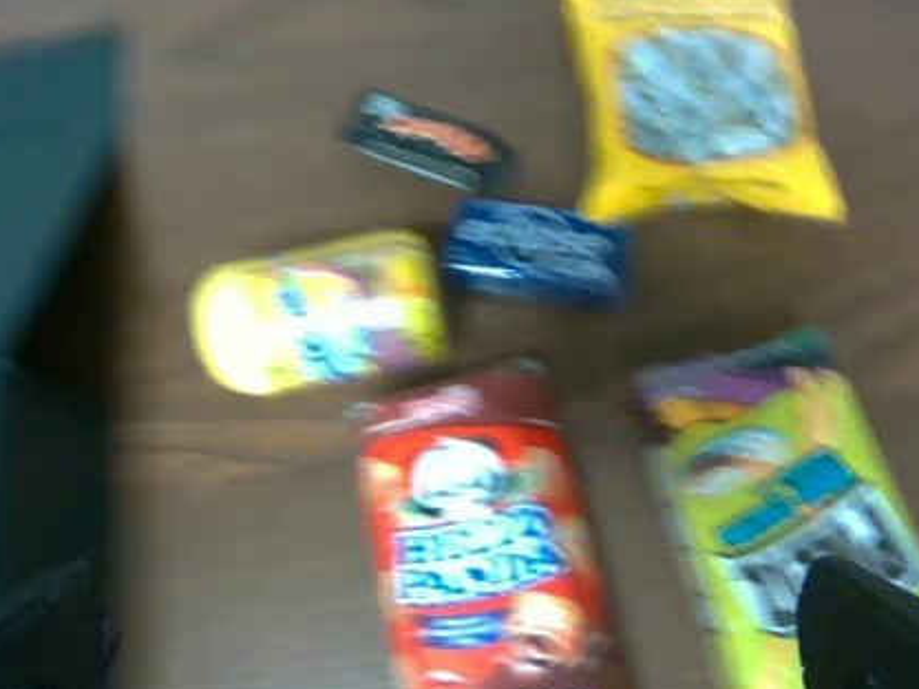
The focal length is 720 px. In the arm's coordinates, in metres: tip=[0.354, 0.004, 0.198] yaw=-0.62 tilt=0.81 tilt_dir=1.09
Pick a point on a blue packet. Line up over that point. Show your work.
Blue packet: at (524, 250)
Where the gripper would land: (509, 629)
Offset right in the picture ≈ 0.009 m
Offset up in the picture ≈ 0.156 m
Picture right, in the arm's axes = (cos(yaw), sin(yaw)) = (cos(-0.62), sin(-0.62)) = (0.814, -0.581)
Picture up, in the arm's axes = (-sin(yaw), cos(yaw)) = (0.581, 0.814)
Move = offset right · picture right + offset up · picture up = 0.009 · (0.814, -0.581) + 0.156 · (0.581, 0.814) = (0.098, 0.122) m
New position = tip + move = (0.354, 0.004) + (0.098, 0.122) = (0.452, 0.126) m
Length of the move = √(0.098² + 0.122²) = 0.156 m
Lined up before the move (within 0.02 m)? 0.156 ≥ 0.02, so no
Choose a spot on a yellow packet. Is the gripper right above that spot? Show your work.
Yellow packet: at (681, 25)
Where the gripper would land: (509, 629)
Offset right in the picture ≈ 0.088 m
Offset up in the picture ≈ 0.271 m
Picture right, in the arm's axes = (cos(yaw), sin(yaw)) = (cos(-0.62), sin(-0.62)) = (0.814, -0.581)
Picture up, in the arm's axes = (-sin(yaw), cos(yaw)) = (0.581, 0.814)
Move = offset right · picture right + offset up · picture up = 0.088 · (0.814, -0.581) + 0.271 · (0.581, 0.814) = (0.229, 0.169) m
New position = tip + move = (0.354, 0.004) + (0.229, 0.169) = (0.583, 0.173) m
Length of the move = √(0.229² + 0.169²) = 0.285 m
Lined up (within 0.02 m)? 0.285 ≥ 0.02, so no
